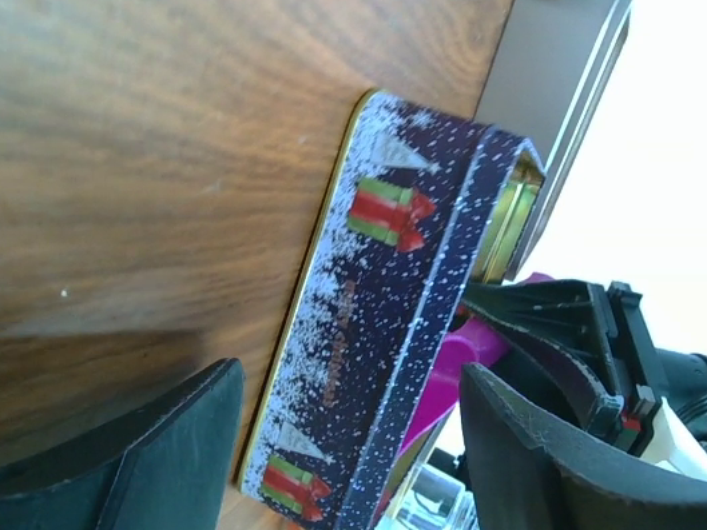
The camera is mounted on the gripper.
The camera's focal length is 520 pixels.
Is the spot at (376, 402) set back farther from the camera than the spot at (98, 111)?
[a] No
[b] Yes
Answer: b
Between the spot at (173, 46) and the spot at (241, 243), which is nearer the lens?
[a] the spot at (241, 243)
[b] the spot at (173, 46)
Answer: b
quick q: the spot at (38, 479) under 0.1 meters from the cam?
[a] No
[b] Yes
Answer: b
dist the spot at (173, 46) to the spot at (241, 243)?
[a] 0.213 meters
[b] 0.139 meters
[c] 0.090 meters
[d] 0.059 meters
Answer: d
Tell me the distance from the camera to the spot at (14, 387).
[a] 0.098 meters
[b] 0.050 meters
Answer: a
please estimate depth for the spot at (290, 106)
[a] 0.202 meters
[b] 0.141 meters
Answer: b
